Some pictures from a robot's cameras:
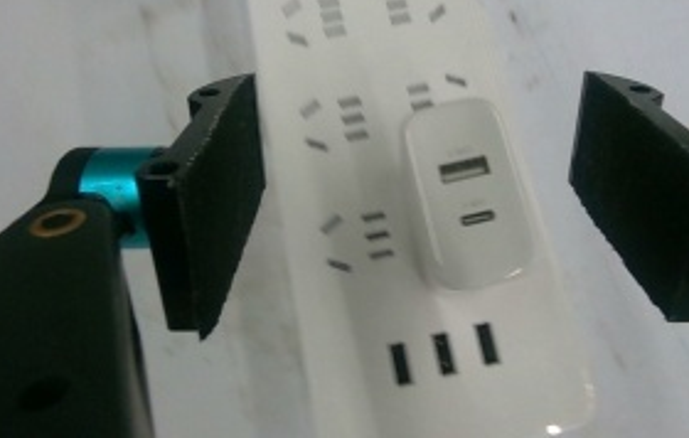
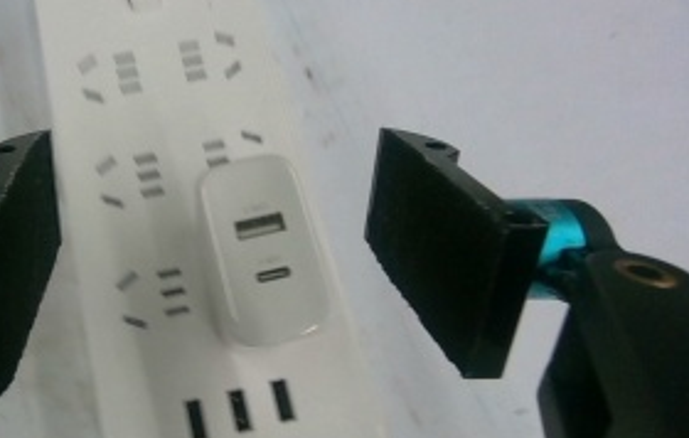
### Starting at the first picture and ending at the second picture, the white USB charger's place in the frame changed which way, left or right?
Left.

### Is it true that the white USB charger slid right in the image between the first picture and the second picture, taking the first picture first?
No.

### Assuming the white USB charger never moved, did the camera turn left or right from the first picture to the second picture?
Right.

